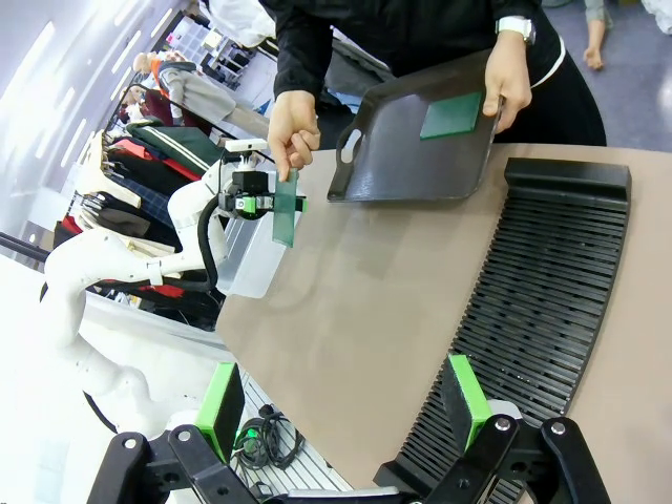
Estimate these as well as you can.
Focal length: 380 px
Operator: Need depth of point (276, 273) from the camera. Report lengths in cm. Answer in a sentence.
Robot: From where the picture was taken, point (276, 273) is about 94.4 centimetres away.
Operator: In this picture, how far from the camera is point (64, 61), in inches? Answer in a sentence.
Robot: Seen from the camera, point (64, 61) lies at a depth of 124.1 inches.
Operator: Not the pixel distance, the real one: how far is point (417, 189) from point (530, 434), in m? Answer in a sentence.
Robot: The actual distance between point (417, 189) and point (530, 434) is close to 0.561 metres.
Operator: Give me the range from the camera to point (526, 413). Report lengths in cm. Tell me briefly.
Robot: The depth of point (526, 413) is 36.4 centimetres.
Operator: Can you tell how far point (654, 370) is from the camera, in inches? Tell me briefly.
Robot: Along the camera's viewing axis, point (654, 370) is 10.9 inches out.
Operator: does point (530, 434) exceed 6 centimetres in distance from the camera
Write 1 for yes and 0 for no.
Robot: 1
